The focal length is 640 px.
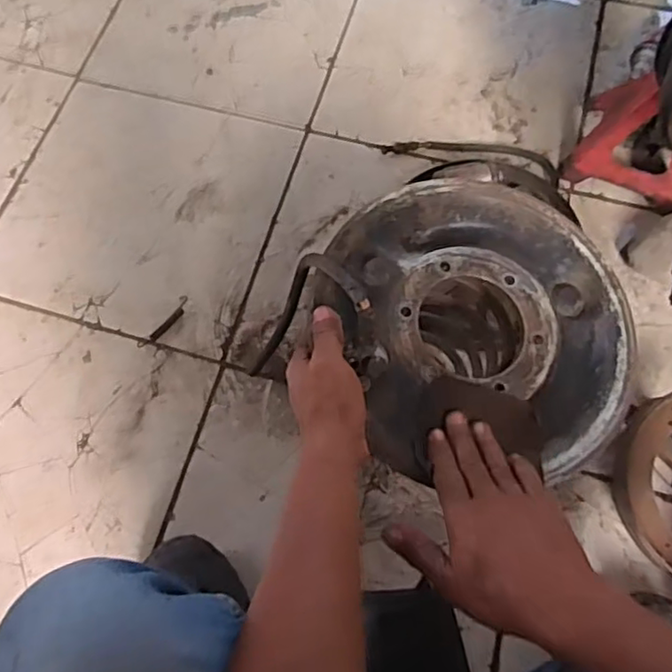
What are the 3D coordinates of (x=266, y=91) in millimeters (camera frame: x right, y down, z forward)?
(-114, -397, 1021)

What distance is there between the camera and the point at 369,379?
1.716ft

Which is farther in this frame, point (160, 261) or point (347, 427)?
point (160, 261)

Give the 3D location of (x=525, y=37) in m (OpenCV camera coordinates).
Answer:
(0.313, -0.501, 1.093)

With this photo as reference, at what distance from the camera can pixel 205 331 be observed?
2.844 feet

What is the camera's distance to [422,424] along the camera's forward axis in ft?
1.733

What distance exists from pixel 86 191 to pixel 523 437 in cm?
74.3

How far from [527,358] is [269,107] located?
65.0cm

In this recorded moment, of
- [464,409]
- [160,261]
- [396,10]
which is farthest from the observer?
[396,10]

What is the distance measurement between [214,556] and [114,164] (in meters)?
0.613

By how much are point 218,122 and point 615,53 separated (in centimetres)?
65.7

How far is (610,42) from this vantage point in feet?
3.577

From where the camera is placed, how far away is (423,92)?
1038 millimetres

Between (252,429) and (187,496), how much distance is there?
116 millimetres

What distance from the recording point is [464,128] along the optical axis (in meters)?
1.014

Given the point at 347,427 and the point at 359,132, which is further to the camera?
the point at 359,132

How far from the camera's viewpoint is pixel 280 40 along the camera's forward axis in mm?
1068

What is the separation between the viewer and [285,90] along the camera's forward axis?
102.9 centimetres

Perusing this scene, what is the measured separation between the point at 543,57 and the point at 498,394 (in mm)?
759

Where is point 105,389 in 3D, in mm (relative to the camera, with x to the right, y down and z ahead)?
(-309, 72, 836)

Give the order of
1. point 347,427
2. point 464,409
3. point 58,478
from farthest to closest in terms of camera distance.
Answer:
point 58,478 → point 464,409 → point 347,427

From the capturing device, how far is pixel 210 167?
0.963 meters

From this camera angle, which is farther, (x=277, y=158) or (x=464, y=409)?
(x=277, y=158)
